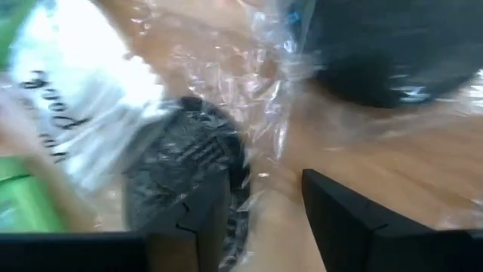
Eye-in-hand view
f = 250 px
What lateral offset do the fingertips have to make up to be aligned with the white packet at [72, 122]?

10.3 centimeters to the left

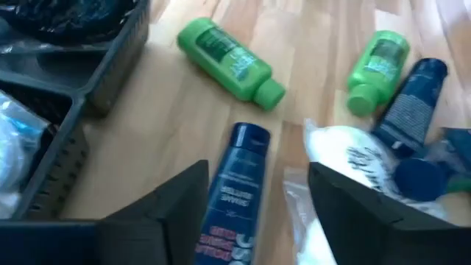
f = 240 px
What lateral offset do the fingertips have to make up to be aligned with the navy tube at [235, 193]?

1.1 centimeters to the left

